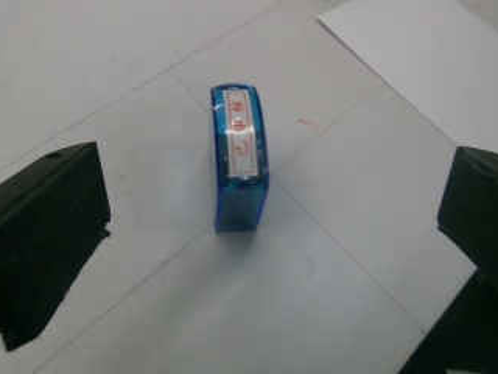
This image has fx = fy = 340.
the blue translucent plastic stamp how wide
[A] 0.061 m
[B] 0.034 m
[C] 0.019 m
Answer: [C]
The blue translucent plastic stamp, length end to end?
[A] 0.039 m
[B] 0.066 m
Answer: [B]
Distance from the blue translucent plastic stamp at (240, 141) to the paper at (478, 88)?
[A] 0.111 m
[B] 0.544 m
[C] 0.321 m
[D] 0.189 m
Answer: [D]
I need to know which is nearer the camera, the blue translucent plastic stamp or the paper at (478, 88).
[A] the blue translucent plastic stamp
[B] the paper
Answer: [A]
